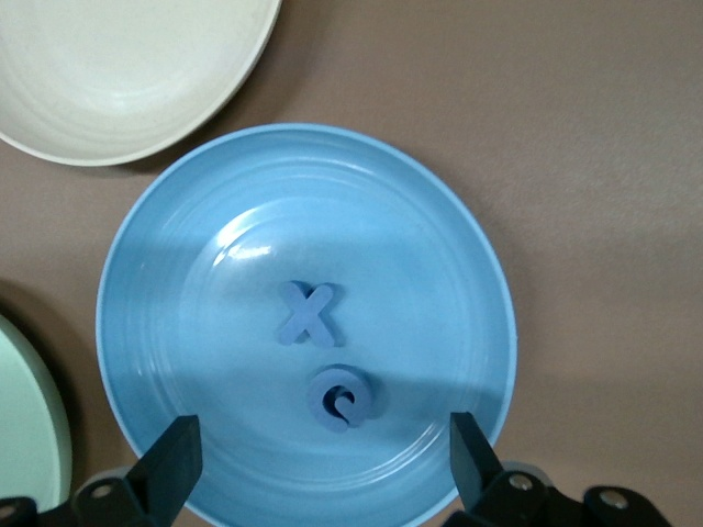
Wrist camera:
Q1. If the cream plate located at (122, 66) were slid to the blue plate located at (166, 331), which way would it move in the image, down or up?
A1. down

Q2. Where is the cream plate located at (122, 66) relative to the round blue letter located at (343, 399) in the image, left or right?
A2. left

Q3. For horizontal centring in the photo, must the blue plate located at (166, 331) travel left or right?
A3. right

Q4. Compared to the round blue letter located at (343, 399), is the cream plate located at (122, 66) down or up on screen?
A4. up

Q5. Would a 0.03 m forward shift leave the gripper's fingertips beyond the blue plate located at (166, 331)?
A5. no

